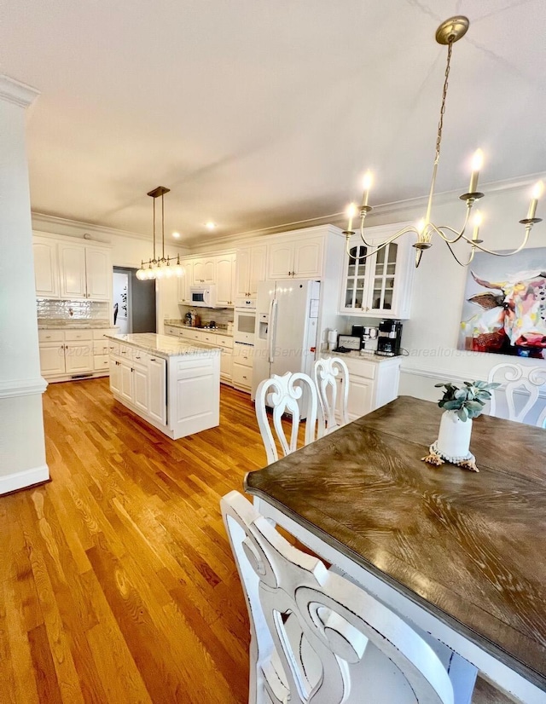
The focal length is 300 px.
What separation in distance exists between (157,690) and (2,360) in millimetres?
2021

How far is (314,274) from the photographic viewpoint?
11.7 feet

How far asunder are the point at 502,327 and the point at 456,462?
2273 mm

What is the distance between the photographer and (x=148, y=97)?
183 centimetres

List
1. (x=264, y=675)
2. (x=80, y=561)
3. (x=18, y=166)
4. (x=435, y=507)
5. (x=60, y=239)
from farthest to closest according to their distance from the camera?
(x=60, y=239), (x=18, y=166), (x=80, y=561), (x=435, y=507), (x=264, y=675)

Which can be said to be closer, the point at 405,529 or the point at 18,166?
the point at 405,529

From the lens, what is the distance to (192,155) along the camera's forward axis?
8.23 feet

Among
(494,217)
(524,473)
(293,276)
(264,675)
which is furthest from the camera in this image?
(293,276)

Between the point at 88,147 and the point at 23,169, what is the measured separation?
0.77 metres

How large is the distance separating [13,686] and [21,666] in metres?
0.06

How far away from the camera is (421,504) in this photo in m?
0.99

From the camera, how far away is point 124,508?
201cm

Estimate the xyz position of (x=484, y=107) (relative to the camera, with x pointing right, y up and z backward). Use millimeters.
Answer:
(1262, 1460, -1769)

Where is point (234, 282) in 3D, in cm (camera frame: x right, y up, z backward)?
(-63, 112, -479)

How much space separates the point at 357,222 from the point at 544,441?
3.20 meters

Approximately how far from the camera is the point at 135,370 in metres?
3.34

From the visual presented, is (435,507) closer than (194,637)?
Yes

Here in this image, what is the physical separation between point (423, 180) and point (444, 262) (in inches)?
34.1

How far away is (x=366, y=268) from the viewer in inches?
137

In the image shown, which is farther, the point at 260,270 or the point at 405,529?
the point at 260,270

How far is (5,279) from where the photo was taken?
1.92m

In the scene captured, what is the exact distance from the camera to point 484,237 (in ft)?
9.60

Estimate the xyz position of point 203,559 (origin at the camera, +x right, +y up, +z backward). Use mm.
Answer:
(-385, -1150, -1639)
